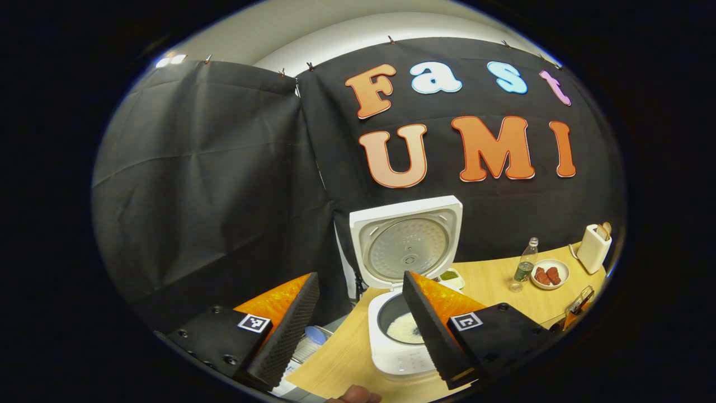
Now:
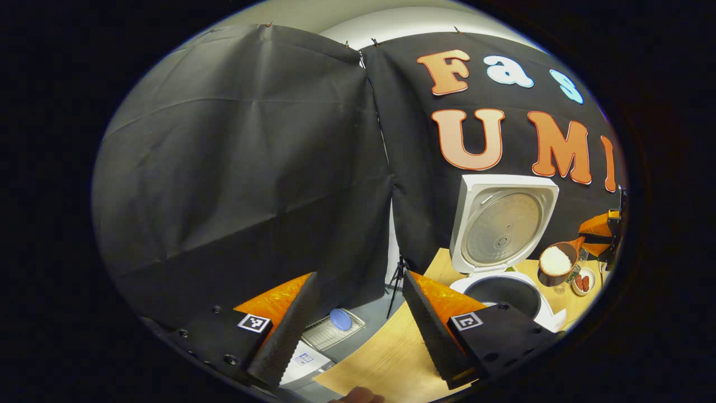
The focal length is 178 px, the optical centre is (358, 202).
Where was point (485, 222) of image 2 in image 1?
[381, 249]
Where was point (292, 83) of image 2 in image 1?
[226, 130]
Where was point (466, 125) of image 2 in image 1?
[391, 145]
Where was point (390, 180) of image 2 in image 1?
[329, 207]
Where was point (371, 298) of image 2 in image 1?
[337, 314]
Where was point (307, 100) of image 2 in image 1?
[240, 145]
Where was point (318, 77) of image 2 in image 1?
[250, 118]
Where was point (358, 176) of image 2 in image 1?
[295, 208]
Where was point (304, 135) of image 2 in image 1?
[238, 180]
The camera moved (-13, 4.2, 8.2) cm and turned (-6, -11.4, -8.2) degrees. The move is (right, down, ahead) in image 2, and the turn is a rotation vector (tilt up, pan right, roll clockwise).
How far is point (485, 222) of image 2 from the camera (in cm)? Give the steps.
Match in image 1: (381, 249)
Lens distortion: too large to triangulate
Depth ≈ 26.5 cm
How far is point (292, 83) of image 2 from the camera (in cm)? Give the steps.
Match in image 1: (226, 130)
Lens distortion: too large to triangulate
Depth ≈ 47.9 cm
